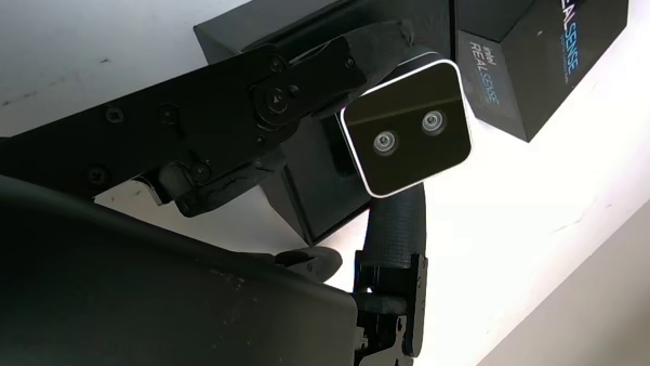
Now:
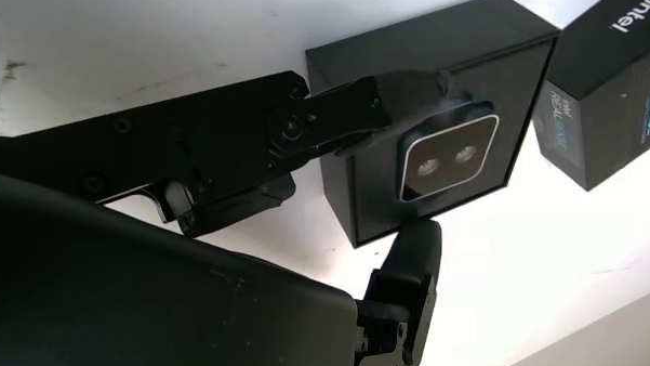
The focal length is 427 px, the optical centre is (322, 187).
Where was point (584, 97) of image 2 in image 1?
[504, 39]
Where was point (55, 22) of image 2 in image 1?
out of view
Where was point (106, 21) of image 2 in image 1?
out of view
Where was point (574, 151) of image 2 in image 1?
[507, 101]
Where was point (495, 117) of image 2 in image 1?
moved
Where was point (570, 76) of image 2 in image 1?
[485, 21]
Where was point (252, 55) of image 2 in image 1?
[138, 45]
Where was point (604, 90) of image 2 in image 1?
[520, 28]
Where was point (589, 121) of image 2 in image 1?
[514, 64]
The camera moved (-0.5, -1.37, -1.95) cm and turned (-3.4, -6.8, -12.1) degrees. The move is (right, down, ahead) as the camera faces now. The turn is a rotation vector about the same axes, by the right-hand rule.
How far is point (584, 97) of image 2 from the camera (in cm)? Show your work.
In image 1: (504, 39)
Lens distortion: small
Without the rotation = (504, 39) rotated by (3.4, 6.8, 12.1) degrees = (605, 50)
Shift in y = 50 − 97 = -47 px
Pixels from centre = 50 − 187 = -137 px
Depth = (focal length × move down − pixels from centre × move ahead) / shift = (427 × (-1.37) − (-137) × (-1.95)) / (-47) = (-584.99 − 267.15) / (-47) = -852.14 / (-47) = 18.1 cm
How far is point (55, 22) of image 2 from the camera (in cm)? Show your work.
In image 1: out of view, so can't triangulate
Estimated depth ≈ 12.3 cm
